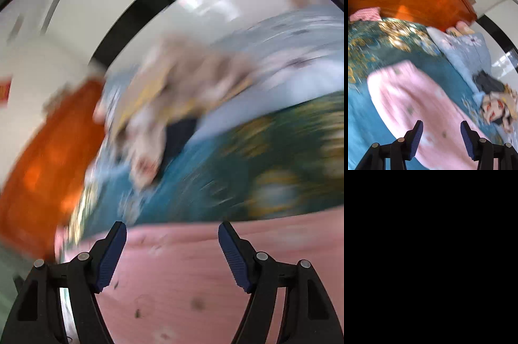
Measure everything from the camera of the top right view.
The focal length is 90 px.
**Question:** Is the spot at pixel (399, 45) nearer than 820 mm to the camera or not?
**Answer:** Yes.

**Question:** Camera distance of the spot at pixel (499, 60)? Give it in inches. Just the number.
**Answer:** 52

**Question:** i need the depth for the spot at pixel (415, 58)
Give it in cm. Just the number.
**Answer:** 38

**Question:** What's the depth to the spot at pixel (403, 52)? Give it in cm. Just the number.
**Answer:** 36

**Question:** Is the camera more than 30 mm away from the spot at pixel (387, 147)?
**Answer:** Yes.

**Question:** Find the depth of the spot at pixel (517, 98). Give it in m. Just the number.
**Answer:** 0.51

